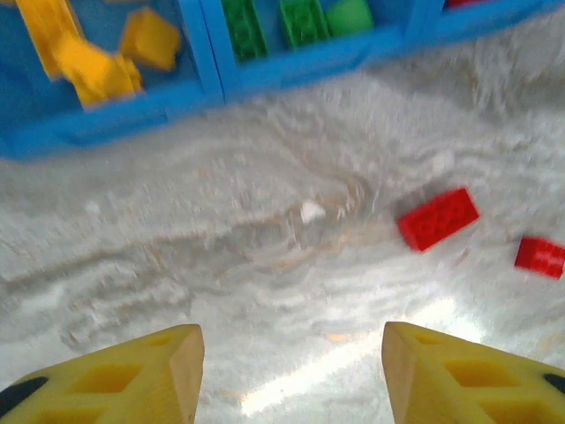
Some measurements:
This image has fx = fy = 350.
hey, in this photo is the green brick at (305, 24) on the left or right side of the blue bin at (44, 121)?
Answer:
right
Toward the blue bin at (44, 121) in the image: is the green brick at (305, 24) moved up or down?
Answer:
down
